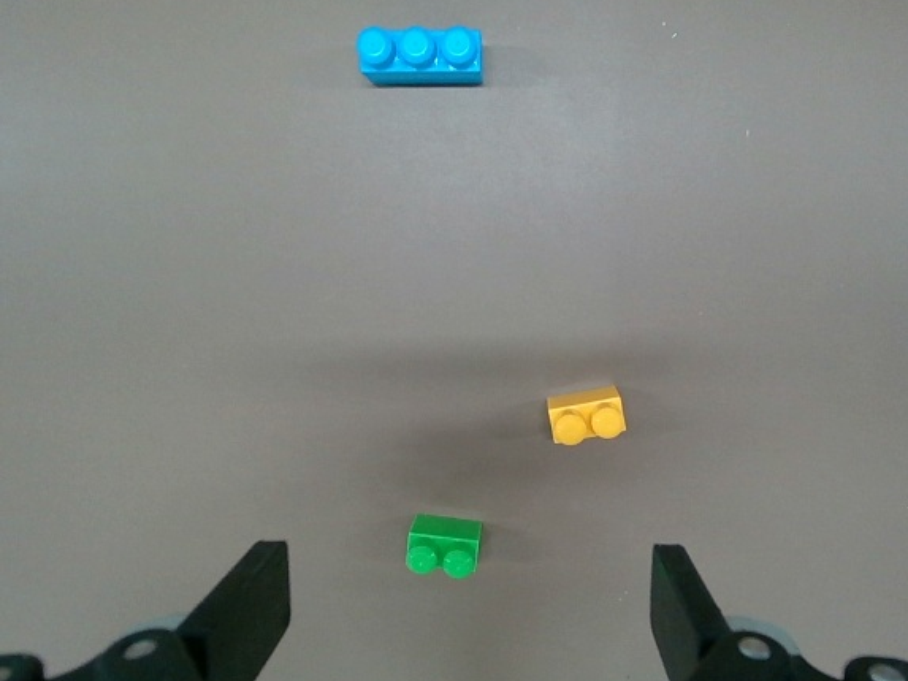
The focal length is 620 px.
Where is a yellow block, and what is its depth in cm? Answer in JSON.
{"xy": [579, 414], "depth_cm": 50.8}
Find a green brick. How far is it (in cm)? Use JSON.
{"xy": [441, 540], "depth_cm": 53.8}
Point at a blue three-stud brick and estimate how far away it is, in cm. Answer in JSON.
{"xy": [417, 56], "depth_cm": 46.3}
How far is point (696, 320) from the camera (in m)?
0.543
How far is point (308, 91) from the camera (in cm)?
51.3
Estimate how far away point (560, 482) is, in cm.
56.7
